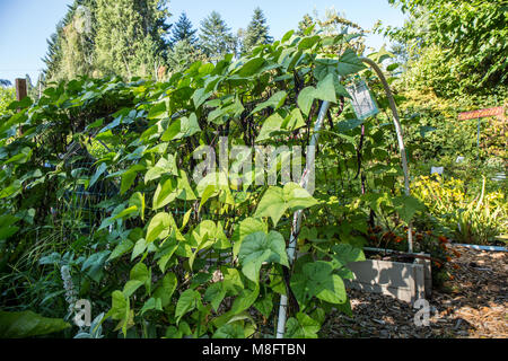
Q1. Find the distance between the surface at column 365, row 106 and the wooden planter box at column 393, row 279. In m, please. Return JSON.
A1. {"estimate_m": 1.57}

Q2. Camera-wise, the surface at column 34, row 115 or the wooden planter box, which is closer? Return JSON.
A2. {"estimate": "surface at column 34, row 115"}

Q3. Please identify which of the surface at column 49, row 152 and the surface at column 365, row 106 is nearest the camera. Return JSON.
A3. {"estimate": "surface at column 365, row 106"}

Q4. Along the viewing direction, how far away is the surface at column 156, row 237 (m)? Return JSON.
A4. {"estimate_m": 1.47}

